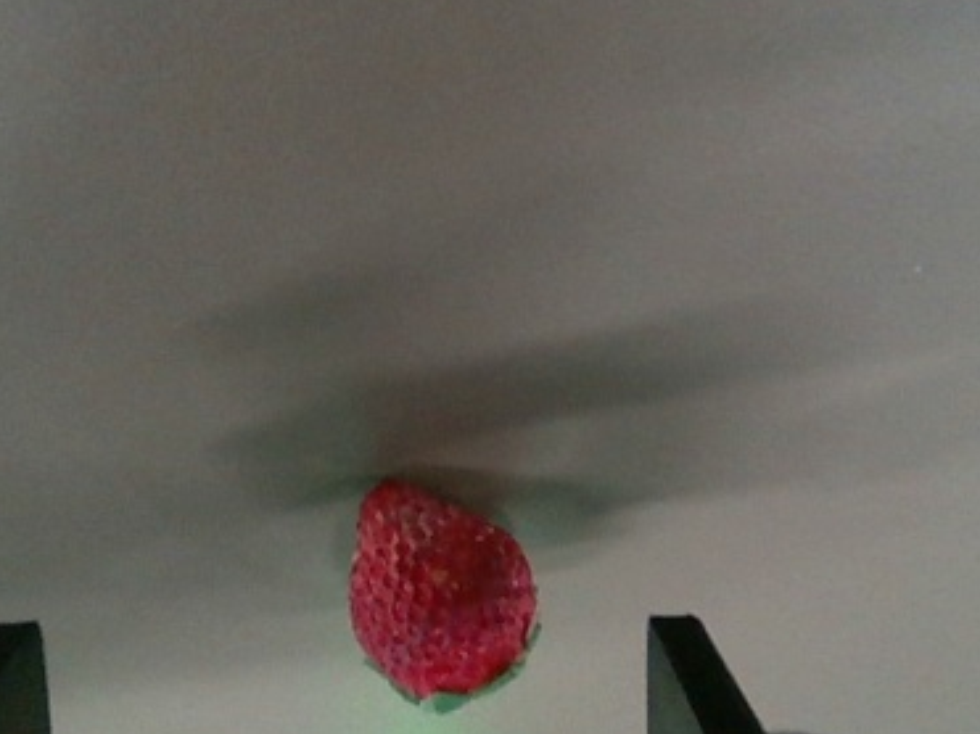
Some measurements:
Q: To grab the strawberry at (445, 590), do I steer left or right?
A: Right.
